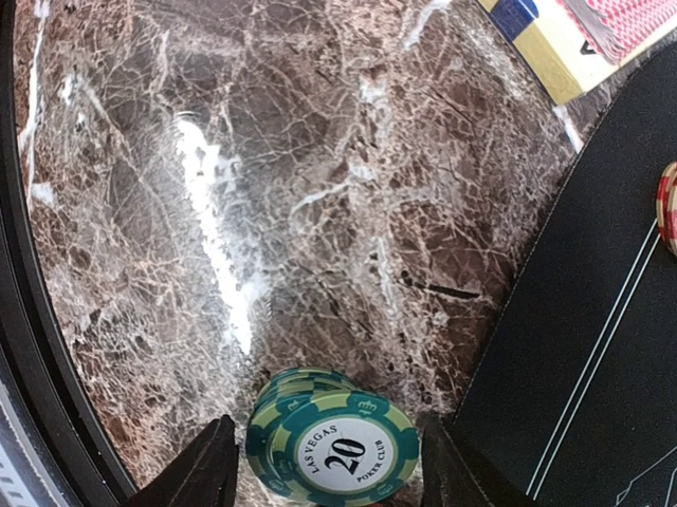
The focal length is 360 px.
1. The point at 401,364: more than 20 cm from the lens or not?
no
2. distance camera the point at 324,86
Answer in centimeters.
10.3 cm
3. Compute the norm of the vector from the point at 324,86 to the point at 587,380. Answer in centimeters.
14.0 cm
4. What depth would a depth sensor at the camera report for the point at 487,239? Answer in centimeters.
10.6 cm
